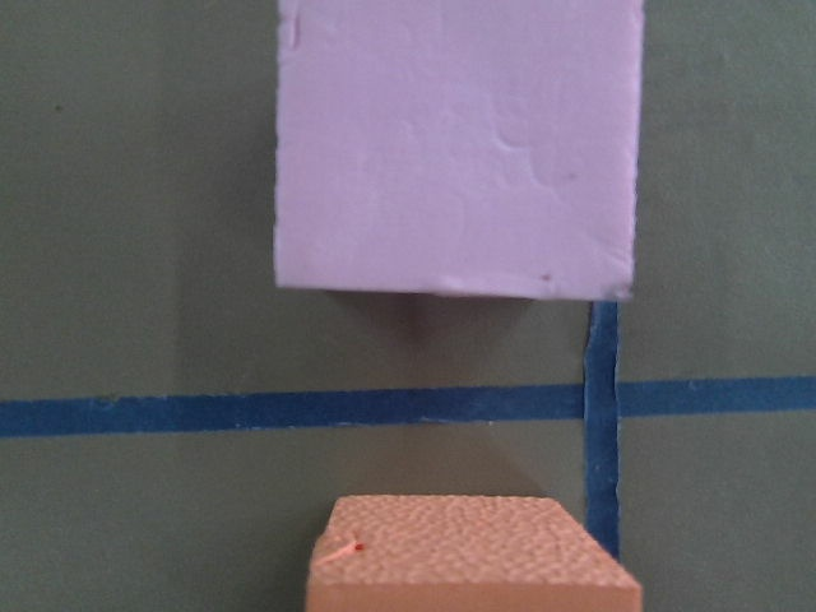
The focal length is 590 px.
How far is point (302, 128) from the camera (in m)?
0.10
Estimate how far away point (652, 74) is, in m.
0.16
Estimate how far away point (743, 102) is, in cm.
16.5
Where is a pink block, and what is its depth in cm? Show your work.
Pixel: (458, 142)
Edge pixels: (276, 143), (637, 150)
Apparent size = sqrt((637 - 276)^2 + (150 - 143)^2) = 361 px
Physical size ≈ 6.2 cm
Depth = focal length * physical size / apparent size = 590 * 6.2 / 361 = 10.1 cm
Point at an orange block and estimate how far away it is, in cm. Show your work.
Pixel: (472, 561)
Edge pixels: (313, 553), (608, 553)
Apparent size = 608 - 313 = 295 px
Physical size ≈ 6.0 cm
Depth = focal length * physical size / apparent size = 590 * 6.0 / 295 = 12.0 cm
